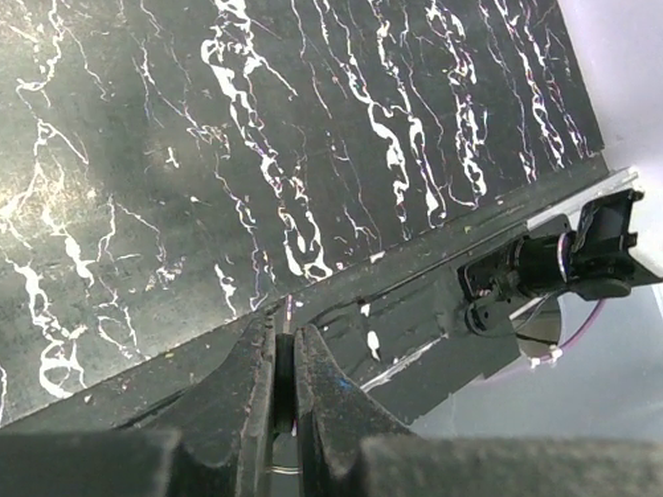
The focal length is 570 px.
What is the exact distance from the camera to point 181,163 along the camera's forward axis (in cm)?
43.0

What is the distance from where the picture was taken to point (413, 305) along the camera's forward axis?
55.0cm

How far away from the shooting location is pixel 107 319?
1.248 ft

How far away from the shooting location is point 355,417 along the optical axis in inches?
3.33

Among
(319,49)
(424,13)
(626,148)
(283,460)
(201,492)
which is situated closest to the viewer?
(201,492)

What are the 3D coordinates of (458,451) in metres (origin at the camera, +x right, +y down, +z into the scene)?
(0.007, 0.012, 0.034)

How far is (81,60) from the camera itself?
39.6 centimetres

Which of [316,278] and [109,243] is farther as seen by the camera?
[316,278]

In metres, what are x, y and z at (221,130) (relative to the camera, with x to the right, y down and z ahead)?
(-0.088, -0.094, 0.454)

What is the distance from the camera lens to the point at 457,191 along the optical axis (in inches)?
23.84

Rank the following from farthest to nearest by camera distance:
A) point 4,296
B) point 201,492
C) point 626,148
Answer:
point 626,148 → point 4,296 → point 201,492

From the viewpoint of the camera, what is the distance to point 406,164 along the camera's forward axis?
56.9 cm

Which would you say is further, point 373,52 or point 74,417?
point 373,52

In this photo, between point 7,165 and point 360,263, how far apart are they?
29.4 cm

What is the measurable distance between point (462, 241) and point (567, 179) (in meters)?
0.217

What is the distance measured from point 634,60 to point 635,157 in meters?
0.129

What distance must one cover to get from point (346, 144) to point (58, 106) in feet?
0.808

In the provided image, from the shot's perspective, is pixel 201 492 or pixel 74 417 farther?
pixel 74 417

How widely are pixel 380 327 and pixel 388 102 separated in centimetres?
21.8

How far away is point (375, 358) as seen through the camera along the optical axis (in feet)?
1.680

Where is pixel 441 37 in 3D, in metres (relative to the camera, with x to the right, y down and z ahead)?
(0.117, -0.226, 0.628)

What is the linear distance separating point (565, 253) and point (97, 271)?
43.5 centimetres

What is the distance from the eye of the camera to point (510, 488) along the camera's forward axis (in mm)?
33
